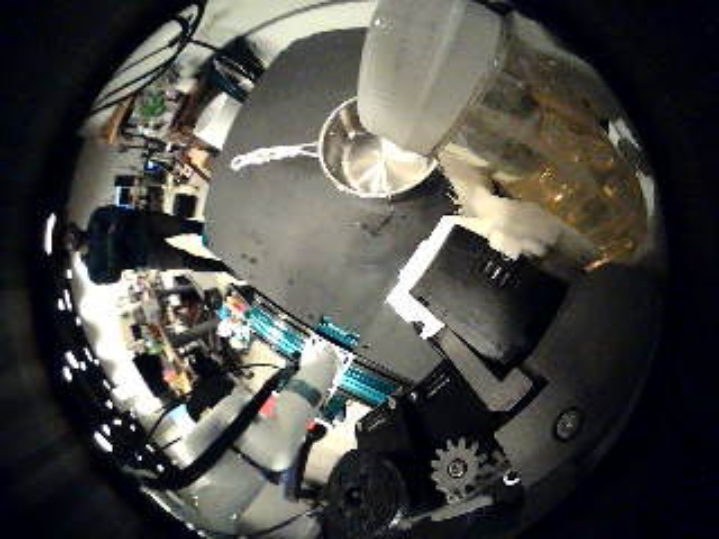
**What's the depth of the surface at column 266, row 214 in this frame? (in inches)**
Approximately 14.5 inches.

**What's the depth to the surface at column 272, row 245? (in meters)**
Approximately 0.374 meters.

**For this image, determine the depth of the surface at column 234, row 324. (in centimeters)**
Approximately 120.4 centimeters.

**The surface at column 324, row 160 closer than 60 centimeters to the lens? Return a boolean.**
True

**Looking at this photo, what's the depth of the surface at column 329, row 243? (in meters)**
Approximately 0.333 meters.

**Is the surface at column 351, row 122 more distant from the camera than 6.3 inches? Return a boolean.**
True

